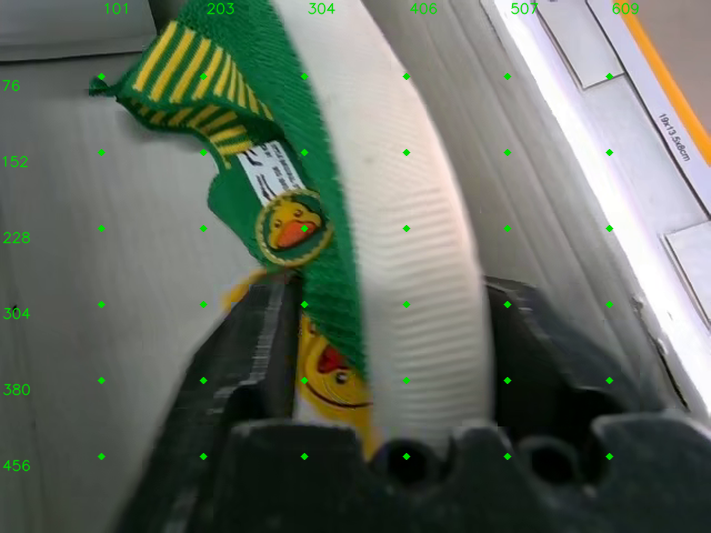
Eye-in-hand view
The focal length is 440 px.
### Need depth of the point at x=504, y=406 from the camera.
2.7 inches.

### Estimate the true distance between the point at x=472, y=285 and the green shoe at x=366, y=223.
0.8 inches.

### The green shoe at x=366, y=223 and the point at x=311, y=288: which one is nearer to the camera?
The green shoe at x=366, y=223.

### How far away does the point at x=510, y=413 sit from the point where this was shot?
2.7 inches.

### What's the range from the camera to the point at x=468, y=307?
2.7 inches.

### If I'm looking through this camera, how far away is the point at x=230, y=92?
5.0 inches.

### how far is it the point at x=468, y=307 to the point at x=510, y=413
0.7 inches.

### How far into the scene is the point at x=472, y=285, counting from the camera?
2.8 inches.

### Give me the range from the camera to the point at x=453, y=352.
2.7 inches.

